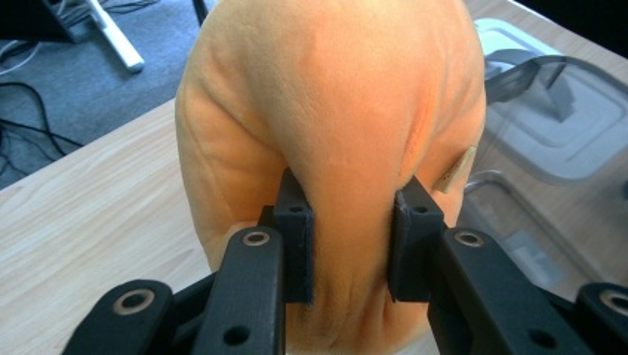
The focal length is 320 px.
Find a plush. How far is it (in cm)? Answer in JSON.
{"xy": [332, 88], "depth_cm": 7.4}
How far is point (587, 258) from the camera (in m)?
0.29
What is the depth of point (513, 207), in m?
0.32
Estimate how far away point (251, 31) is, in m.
0.08
